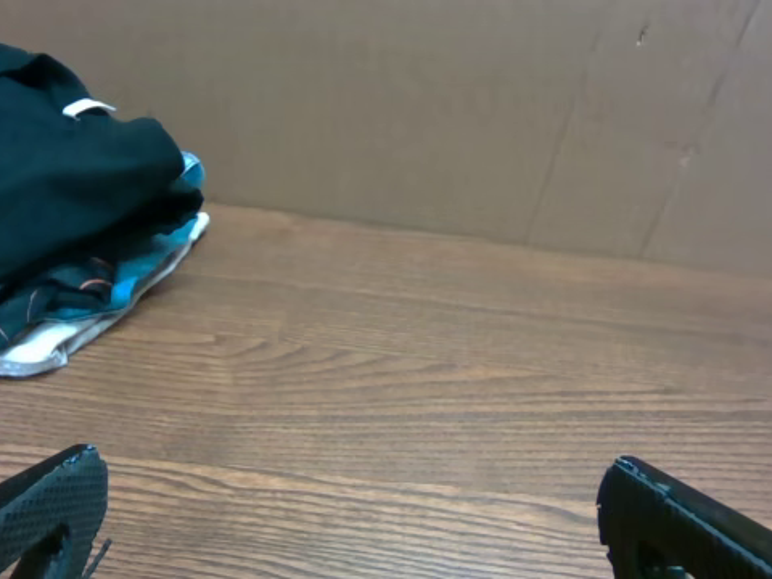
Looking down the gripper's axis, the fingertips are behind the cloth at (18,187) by 9.1 inches.
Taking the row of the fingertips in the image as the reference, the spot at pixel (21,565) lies below it.
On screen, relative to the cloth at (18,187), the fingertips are lower.
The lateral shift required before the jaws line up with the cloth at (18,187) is 7.9 inches to the left.
